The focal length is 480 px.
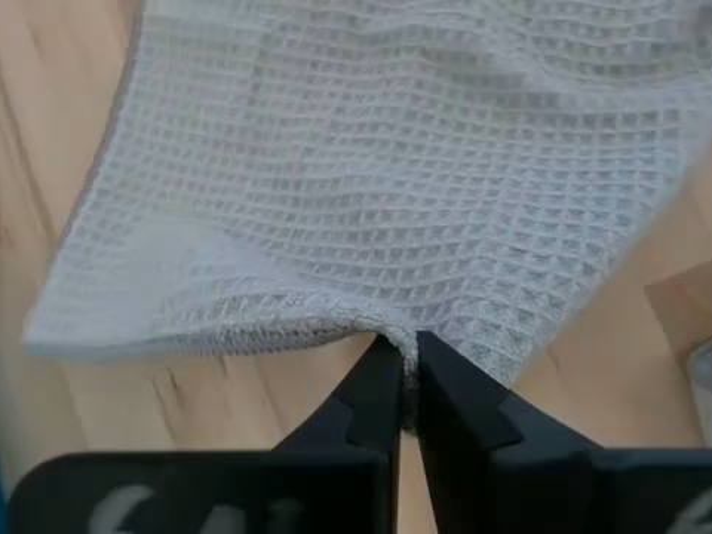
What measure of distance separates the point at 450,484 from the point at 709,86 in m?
0.185

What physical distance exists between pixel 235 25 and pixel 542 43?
0.441 feet

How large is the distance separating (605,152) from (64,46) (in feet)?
0.868

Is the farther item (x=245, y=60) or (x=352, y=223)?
(x=245, y=60)

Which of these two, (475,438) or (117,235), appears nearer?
(475,438)

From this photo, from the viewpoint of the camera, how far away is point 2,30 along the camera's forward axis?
0.845ft

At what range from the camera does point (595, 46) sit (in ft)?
0.617

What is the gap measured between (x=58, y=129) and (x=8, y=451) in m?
0.166

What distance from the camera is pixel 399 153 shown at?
0.196 metres

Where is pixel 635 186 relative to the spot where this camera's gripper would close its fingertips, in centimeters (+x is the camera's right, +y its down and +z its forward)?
(8.5, -4.8, 5.4)

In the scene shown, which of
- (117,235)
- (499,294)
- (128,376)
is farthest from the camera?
(128,376)

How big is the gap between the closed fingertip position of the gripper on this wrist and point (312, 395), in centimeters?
11.5

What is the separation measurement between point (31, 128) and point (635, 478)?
0.301m

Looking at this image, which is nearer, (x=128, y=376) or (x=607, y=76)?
(x=607, y=76)

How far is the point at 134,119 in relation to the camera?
0.731 feet

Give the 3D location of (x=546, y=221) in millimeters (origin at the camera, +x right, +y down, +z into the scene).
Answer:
(63, -15, 159)

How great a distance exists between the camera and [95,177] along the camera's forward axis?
219 millimetres

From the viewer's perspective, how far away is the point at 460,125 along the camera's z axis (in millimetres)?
196

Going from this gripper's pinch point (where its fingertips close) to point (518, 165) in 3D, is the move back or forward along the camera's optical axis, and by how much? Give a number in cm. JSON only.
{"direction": "forward", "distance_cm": 7.1}

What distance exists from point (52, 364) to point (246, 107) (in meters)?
0.161

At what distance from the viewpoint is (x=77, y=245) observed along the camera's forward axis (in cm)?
21.0

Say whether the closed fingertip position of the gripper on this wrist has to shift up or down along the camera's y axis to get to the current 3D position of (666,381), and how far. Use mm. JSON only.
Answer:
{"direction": "down", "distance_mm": 25}

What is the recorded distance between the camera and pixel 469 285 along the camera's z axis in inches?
5.81

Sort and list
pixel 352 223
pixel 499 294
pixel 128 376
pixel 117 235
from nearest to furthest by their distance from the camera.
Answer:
pixel 499 294
pixel 352 223
pixel 117 235
pixel 128 376

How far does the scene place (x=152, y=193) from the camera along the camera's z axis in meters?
0.214

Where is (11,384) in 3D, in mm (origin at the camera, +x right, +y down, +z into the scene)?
(-176, 60, 243)

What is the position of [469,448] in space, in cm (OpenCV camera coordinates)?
(1.5, 2.5, 6.4)
